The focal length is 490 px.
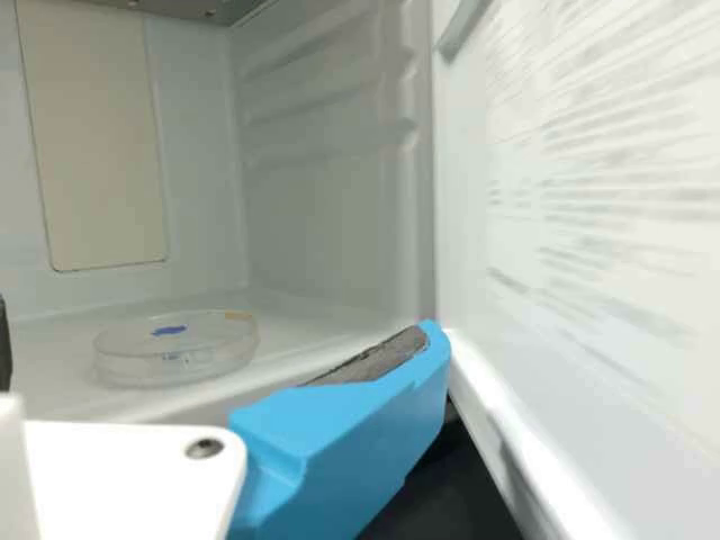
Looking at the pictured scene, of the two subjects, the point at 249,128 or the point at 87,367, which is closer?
the point at 87,367

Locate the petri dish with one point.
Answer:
(174,351)

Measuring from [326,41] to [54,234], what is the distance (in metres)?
0.293

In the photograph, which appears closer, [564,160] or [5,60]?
[564,160]

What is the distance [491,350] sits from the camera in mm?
229

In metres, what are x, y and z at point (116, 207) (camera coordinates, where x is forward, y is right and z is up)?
(0.468, -0.235, 0.059)

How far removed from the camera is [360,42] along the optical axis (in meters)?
0.352

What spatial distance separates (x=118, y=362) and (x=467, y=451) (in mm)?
225

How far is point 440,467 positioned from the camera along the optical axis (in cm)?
31.3

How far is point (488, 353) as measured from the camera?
0.234m

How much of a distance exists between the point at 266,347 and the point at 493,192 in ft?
0.649

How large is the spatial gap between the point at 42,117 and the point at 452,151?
1.204 feet

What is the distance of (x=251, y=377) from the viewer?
28.3 cm

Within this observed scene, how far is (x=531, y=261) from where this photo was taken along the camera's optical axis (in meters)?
0.177

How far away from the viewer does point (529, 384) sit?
184 mm

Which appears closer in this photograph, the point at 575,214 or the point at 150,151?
the point at 575,214

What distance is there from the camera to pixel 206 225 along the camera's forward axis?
1.700 feet

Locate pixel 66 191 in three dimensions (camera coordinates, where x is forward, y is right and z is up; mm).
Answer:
(445, -267, 70)
